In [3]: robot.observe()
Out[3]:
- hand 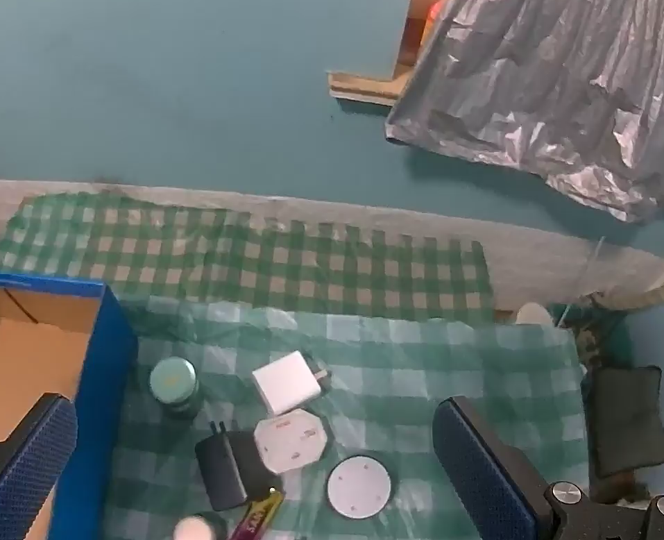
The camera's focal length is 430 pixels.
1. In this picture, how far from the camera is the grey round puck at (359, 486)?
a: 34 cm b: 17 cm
a
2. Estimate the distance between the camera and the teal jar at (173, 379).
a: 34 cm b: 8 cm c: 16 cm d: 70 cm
a
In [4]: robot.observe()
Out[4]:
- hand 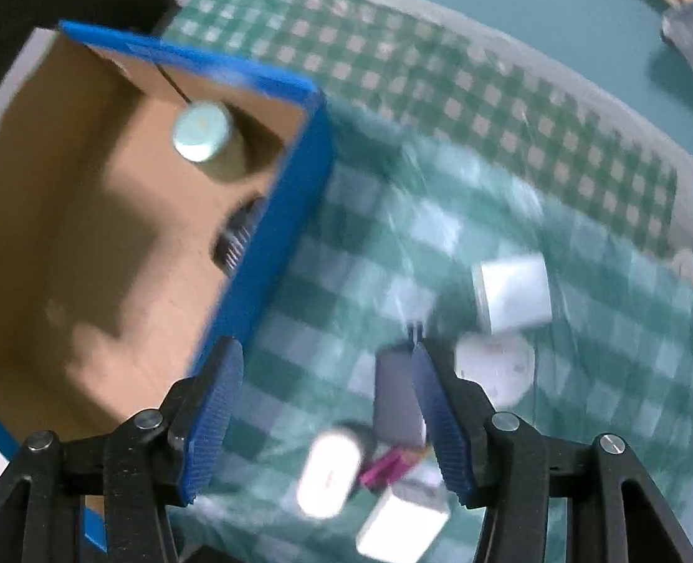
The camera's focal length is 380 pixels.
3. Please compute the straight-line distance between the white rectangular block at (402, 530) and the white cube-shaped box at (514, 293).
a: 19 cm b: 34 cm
a
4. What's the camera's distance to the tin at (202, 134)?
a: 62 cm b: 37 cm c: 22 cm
c
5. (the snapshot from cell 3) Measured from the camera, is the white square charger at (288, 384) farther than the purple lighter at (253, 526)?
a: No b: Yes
b
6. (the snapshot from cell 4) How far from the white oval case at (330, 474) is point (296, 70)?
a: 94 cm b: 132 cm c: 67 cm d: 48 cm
c
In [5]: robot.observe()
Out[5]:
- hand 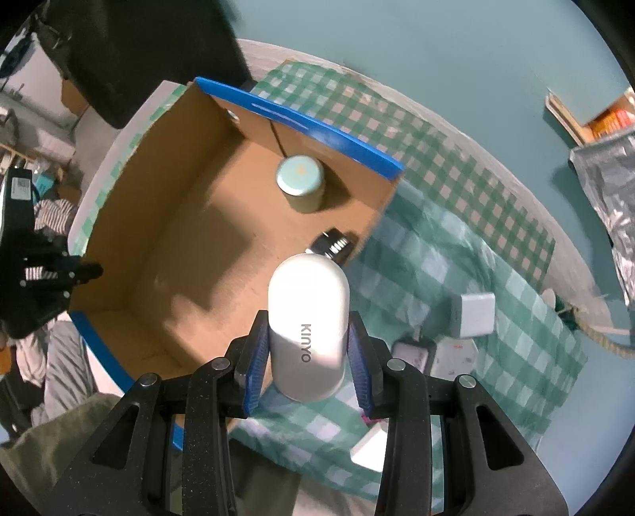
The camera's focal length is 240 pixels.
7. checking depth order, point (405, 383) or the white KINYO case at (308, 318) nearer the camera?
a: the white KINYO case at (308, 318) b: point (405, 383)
b
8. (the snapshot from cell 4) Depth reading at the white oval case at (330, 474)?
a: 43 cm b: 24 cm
b
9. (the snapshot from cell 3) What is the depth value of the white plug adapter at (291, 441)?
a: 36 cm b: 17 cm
a
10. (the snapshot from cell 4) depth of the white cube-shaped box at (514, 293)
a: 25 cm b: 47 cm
a
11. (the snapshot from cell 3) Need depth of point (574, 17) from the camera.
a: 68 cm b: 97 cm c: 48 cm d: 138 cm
c
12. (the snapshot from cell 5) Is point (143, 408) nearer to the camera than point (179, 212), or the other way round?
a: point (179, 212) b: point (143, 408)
b
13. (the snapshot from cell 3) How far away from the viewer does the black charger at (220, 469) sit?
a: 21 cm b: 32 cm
b
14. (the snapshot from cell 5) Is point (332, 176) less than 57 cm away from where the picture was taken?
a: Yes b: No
a
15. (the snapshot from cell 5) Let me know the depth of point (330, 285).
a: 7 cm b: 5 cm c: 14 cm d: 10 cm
d
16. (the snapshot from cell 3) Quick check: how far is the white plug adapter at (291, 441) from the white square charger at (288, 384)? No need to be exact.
5 cm
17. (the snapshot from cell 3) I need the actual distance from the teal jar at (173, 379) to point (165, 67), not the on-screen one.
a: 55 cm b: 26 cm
a
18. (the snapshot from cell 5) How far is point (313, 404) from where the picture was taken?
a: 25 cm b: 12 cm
a
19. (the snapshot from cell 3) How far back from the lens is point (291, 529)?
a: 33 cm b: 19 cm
a
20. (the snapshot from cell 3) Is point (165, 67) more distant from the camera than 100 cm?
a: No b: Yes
a
